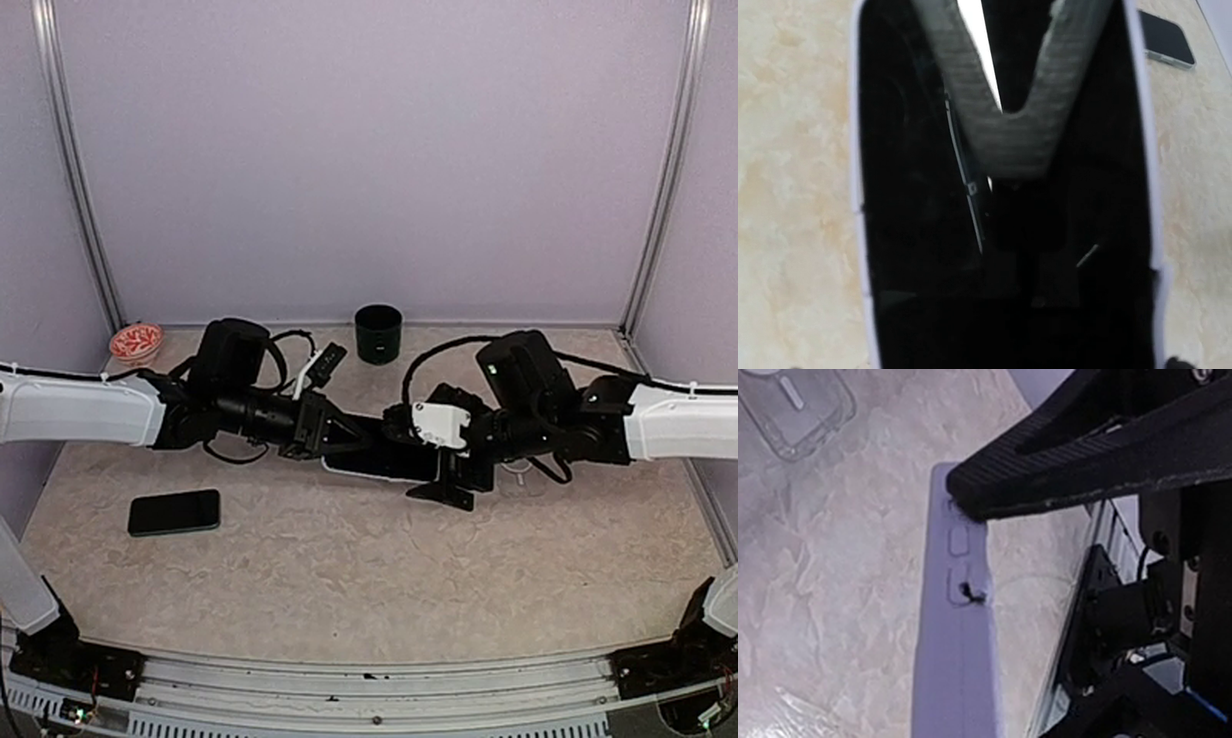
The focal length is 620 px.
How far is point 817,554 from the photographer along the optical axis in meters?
0.32

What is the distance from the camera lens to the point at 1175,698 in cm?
19.5

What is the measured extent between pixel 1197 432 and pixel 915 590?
285mm

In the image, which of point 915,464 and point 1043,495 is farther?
point 915,464

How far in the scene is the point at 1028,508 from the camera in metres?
0.12

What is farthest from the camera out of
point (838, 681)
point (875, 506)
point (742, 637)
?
point (875, 506)

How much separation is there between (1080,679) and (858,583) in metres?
0.27

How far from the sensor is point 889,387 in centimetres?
42.1

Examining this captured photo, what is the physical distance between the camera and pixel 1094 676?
55.0 cm

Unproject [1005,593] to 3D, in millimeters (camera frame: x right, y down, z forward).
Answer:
(16, 31, 476)

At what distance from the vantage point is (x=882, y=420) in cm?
40.4

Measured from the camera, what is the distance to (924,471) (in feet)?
1.41

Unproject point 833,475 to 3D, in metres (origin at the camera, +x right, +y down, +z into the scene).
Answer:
(-0.087, -0.045, 0.347)

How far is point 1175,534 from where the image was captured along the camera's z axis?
0.18m

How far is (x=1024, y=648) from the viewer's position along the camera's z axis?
1.564 ft

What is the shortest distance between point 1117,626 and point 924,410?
0.27 meters

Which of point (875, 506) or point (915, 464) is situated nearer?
point (875, 506)

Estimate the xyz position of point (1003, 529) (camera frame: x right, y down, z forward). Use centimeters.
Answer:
(1.5, -2.0, 50.3)

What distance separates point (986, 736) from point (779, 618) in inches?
9.19

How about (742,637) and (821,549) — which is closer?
(742,637)

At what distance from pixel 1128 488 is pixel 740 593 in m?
0.21

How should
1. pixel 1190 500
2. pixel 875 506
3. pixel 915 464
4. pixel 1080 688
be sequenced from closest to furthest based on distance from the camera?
pixel 1190 500, pixel 875 506, pixel 915 464, pixel 1080 688
